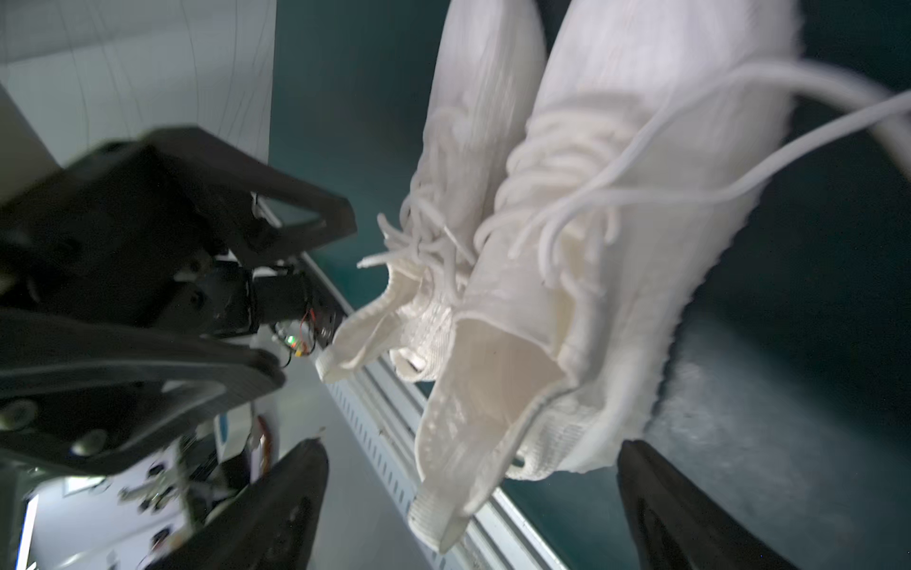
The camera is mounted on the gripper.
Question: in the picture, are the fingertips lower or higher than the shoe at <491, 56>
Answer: lower

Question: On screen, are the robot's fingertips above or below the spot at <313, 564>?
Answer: above

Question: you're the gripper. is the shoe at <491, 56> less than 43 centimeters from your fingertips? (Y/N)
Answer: Y

